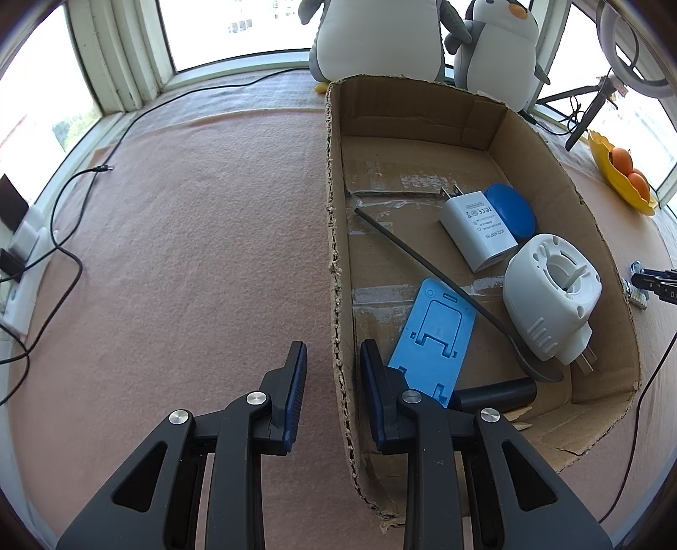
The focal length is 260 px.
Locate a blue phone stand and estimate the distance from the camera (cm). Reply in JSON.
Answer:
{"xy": [431, 334], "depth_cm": 12.8}

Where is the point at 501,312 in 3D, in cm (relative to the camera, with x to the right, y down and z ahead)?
(10.6, 1.9, 14.0)

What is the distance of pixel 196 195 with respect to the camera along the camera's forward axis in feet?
0.610

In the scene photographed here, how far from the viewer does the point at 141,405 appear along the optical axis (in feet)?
0.380

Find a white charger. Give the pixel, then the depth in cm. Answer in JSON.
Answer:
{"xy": [478, 230], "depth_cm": 14.1}

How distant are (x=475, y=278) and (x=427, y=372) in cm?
7.3

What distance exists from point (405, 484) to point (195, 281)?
171mm

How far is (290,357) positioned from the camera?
10.6cm

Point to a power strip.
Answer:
(26,294)

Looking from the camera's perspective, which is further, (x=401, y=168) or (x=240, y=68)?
(x=240, y=68)

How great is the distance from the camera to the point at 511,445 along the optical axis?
0.168ft

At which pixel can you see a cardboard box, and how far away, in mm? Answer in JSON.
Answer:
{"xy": [525, 140], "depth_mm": 156}

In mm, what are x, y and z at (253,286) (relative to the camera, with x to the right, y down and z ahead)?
(-48, 2, 152)

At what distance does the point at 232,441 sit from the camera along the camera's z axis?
0.060m

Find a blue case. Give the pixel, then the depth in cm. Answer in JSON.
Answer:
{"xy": [510, 209], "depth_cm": 15.8}

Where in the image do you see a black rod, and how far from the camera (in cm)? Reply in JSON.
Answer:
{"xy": [427, 266], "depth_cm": 14.8}

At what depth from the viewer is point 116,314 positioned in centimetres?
14.0

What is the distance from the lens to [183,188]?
0.190 meters

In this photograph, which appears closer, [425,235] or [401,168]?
[425,235]

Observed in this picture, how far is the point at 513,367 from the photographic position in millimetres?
124

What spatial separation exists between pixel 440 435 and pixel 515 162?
0.235 m

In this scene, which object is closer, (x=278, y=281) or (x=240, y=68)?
(x=278, y=281)

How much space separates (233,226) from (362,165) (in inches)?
4.27
